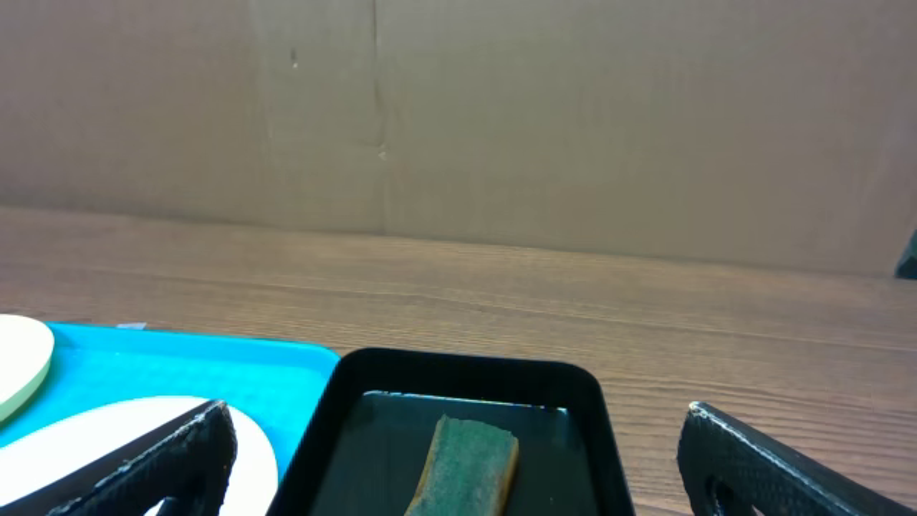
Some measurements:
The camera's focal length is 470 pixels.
Query: Figure out the three-component gripper-frame offset to the white plate at pixel 59,449.
A. left by 24.9cm; down by 15.9cm; forward by 13.9cm
B. right by 24.9cm; down by 15.9cm; forward by 13.9cm
C. left by 24.9cm; up by 15.9cm; forward by 13.9cm
D. right by 24.9cm; up by 15.9cm; forward by 13.9cm
Result: A
Query: What is the projected distance from the fingertips to the sponge along the approach direction?
A. 13.3cm
B. 8.5cm
Result: A
Query: how much sideways and how much vertical for the gripper to target the sponge
A. right by 1.1cm; up by 15.6cm
B. right by 1.1cm; down by 15.6cm
Result: B
Query: Tell me how far the end effector's fingertips are from the tray at pixel 393,389.
A. 54.7cm
B. 27.9cm
Result: B
